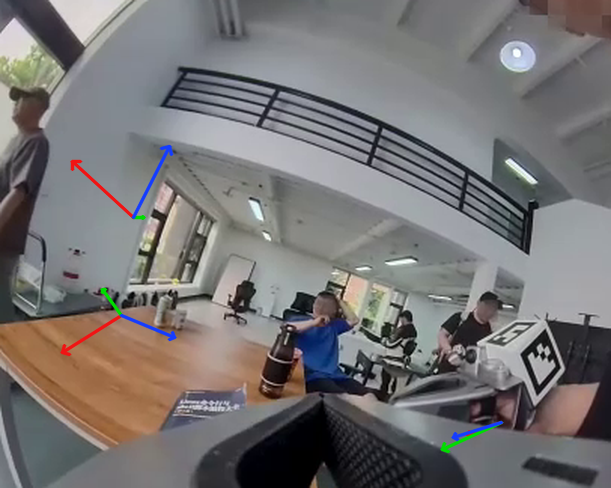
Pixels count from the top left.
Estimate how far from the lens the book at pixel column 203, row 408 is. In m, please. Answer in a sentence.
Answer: From the viewpoint of this photo, the book at pixel column 203, row 408 is 0.41 metres away.
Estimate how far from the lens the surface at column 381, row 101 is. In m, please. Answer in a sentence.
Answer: The surface at column 381, row 101 appears at a camera distance of 3.21 metres.
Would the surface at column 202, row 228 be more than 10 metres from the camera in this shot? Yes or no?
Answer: no
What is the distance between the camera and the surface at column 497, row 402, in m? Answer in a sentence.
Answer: The distance from the camera to the surface at column 497, row 402 comes out to 0.14 metres.
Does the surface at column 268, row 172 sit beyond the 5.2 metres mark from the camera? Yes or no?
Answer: no
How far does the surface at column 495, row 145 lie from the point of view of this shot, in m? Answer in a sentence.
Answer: The estimated depth of the surface at column 495, row 145 from the camera is 3.55 metres.
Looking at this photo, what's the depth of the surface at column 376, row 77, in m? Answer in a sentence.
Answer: The surface at column 376, row 77 has a depth from the camera of 3.26 metres.
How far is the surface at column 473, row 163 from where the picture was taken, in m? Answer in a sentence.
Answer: In camera coordinates, the surface at column 473, row 163 has a depth of 3.19 metres.
